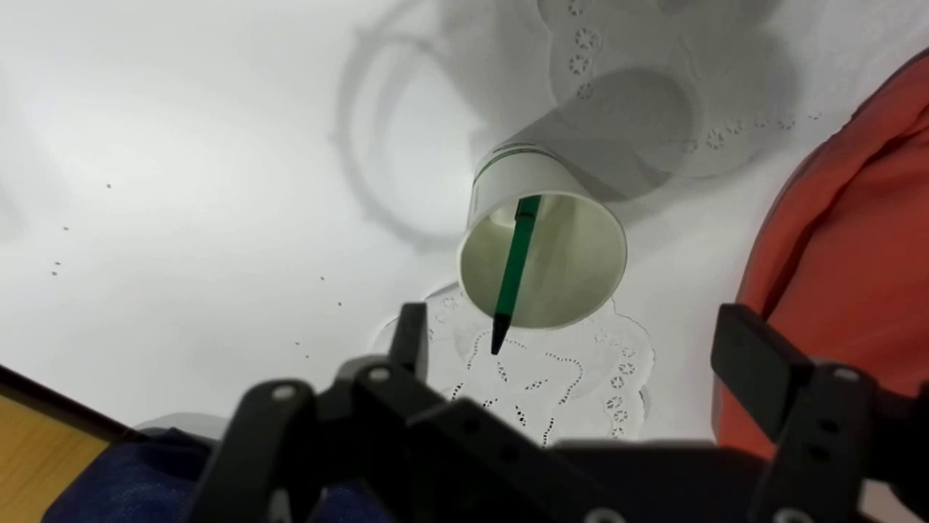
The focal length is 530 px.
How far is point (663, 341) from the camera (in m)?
0.452
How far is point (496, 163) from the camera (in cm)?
32.4
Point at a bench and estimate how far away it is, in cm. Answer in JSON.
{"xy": [203, 196], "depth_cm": 35.9}
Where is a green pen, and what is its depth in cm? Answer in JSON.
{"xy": [514, 267], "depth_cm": 28.4}
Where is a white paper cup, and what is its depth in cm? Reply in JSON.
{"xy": [573, 266], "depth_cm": 29.9}
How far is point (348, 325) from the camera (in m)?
0.423
